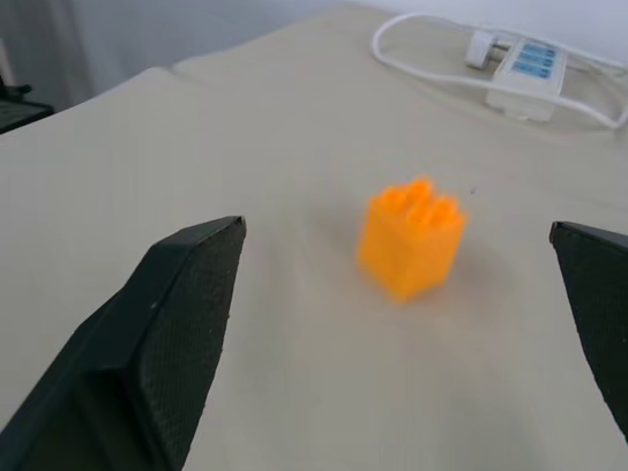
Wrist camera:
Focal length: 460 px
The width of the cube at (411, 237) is 4.6 centimeters.
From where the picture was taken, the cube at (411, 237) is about 20.3 centimeters away.
